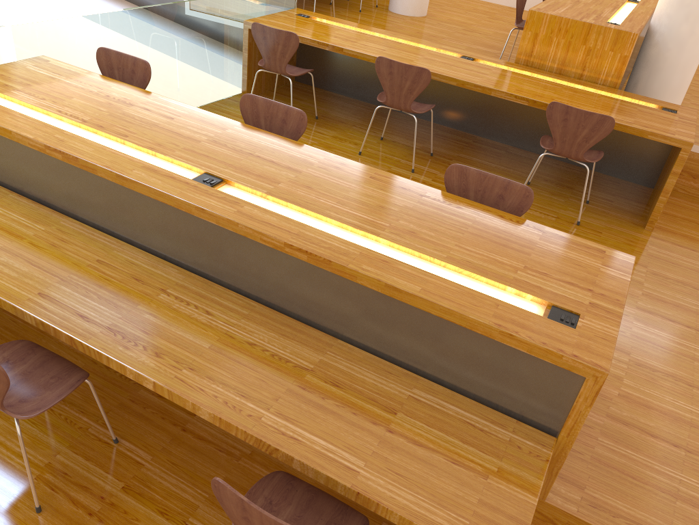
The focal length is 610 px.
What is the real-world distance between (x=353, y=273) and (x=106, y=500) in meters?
1.24

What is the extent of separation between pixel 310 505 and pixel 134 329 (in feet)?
2.74

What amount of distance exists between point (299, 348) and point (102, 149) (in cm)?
120

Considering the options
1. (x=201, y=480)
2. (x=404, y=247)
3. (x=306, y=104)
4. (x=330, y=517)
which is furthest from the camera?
(x=306, y=104)

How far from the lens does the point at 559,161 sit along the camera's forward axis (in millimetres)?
4615

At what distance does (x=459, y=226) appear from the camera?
2.33m

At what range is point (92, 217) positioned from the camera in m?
2.56

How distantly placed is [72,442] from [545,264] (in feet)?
6.37

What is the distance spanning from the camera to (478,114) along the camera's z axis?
4772mm

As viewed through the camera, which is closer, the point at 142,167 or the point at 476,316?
the point at 476,316

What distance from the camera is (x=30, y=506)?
2.15m

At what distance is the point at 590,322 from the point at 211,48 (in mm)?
3589

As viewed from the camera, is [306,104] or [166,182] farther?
[306,104]

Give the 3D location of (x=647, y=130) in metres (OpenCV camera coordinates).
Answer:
(1.77, -0.78, 3.59)

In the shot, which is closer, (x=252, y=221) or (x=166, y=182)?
(x=252, y=221)

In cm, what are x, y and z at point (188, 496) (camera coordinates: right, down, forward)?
(-60, 87, 226)

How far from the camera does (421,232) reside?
2258 mm

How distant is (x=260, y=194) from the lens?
2.37 meters

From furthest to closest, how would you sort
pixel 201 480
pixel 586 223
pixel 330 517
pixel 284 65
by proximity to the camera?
1. pixel 284 65
2. pixel 586 223
3. pixel 201 480
4. pixel 330 517

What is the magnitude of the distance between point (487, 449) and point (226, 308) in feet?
3.41

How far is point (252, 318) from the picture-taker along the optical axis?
2.21 metres

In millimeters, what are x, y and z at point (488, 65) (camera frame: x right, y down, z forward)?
(996, -1406, 4338)

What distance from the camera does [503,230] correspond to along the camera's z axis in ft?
7.72
